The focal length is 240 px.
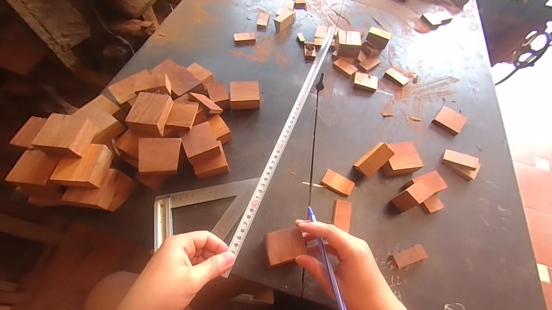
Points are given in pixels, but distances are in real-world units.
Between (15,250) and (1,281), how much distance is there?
0.392 feet

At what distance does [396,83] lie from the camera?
569mm

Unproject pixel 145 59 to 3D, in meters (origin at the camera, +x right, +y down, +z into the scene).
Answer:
(-0.312, -0.229, 0.563)

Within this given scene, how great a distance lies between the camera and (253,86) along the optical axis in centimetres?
51.7

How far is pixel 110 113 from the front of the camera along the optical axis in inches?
16.43

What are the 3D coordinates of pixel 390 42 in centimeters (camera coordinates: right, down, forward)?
(31.6, -31.1, 65.0)

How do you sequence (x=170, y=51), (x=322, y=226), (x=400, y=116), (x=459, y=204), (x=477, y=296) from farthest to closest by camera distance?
(x=170, y=51), (x=400, y=116), (x=459, y=204), (x=477, y=296), (x=322, y=226)

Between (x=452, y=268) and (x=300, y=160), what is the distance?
30.5 cm

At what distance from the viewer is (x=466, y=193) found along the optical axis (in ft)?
1.468

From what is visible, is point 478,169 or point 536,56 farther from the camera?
point 536,56

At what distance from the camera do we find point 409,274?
371 mm

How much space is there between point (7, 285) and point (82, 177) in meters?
1.213

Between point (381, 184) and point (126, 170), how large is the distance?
0.472 m

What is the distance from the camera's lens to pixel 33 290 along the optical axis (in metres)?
1.045

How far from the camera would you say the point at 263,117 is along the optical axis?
0.505 m

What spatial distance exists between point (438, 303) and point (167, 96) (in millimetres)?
547

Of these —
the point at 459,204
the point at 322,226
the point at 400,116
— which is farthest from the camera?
the point at 400,116

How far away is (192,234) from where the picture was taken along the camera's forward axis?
0.973 ft

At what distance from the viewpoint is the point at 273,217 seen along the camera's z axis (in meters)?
0.405

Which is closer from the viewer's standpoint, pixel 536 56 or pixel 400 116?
pixel 400 116

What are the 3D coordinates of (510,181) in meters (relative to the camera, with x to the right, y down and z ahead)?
(0.455, 0.052, 0.458)

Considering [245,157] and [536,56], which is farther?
[536,56]

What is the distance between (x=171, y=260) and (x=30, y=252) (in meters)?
1.308
